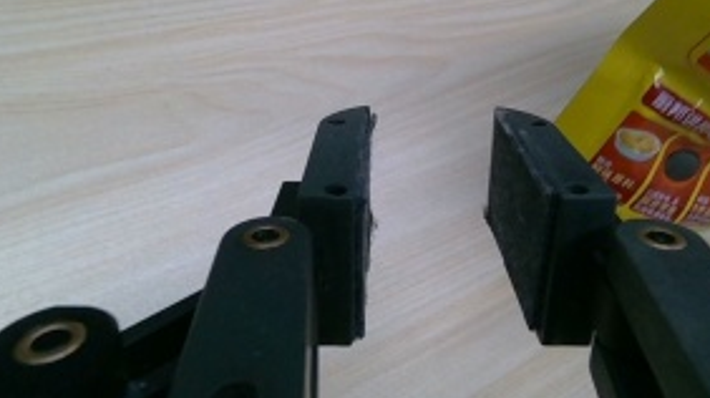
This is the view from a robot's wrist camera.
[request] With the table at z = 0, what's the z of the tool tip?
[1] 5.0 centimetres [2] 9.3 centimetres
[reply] 2
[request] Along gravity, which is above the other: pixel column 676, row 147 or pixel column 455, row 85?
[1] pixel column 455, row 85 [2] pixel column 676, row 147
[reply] 2
